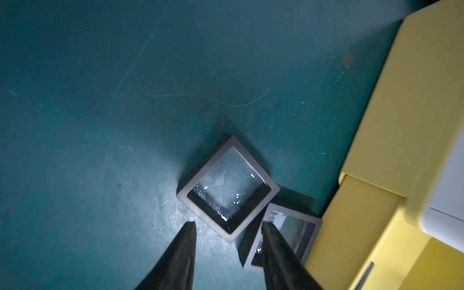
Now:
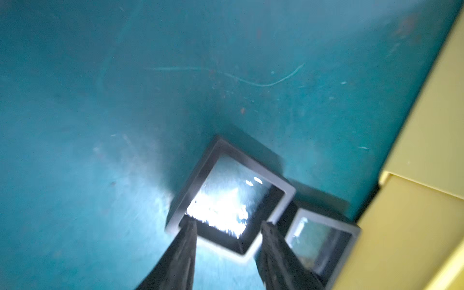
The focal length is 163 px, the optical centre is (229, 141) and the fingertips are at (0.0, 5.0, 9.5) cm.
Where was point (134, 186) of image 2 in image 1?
[136, 187]
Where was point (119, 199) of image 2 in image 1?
[124, 198]
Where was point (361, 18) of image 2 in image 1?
[313, 54]
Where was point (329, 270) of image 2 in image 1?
[299, 256]
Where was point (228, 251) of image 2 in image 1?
[218, 228]
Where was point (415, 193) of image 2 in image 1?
[362, 190]
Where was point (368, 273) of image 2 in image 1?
[328, 256]
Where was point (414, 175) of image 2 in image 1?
[361, 174]
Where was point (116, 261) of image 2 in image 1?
[120, 251]
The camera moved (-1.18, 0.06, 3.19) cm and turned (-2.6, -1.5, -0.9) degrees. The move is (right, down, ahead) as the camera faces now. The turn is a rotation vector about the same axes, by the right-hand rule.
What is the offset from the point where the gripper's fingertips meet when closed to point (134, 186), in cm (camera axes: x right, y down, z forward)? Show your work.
Match in image 1: (136, 187)
Lens distortion: small
With the camera's turn undone = (136, 187) rotated by (2.6, 1.5, 0.9) degrees = (142, 177)
Disparity in y = 177 - 186 = -9 px, too small to triangulate
Depth by eye ≈ 11.5 cm
Right of the camera ≈ -6.7 cm
Down from the camera ≈ 3.0 cm
From the fingertips = (right, down, depth) - fingertips = (-6.7, 3.0, 11.5) - (0.0, 5.0, 9.5) = (-6.7, -2.0, 2.0) cm
If I closed now, would that point be between the fingertips? no
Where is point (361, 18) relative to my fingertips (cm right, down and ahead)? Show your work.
Match in image 1: (313, 54)
Lens distortion: small
With the camera's turn undone = (313, 54) rotated by (2.6, 1.5, 0.9) degrees = (322, 44)
Disparity in x = 322 - 361 = -39 px
Pixels from centre = 322 - 229 = 93 px
Depth = (focal length * move right - pixels from centre * move ahead) / disparity = (163 * (-1.18) - 93 * 3.19) / (-39) = (-192.34 - 296.67) / (-39) = -489.01 / (-39) = 12.5 cm
Right of the camera ≈ 10.2 cm
Down from the camera ≈ -8.8 cm
From the fingertips = (right, down, depth) - fingertips = (10.2, -8.8, 12.5) - (0.0, 5.0, 9.5) = (10.2, -13.8, 3.0) cm
If I closed now, would that point be between the fingertips? no
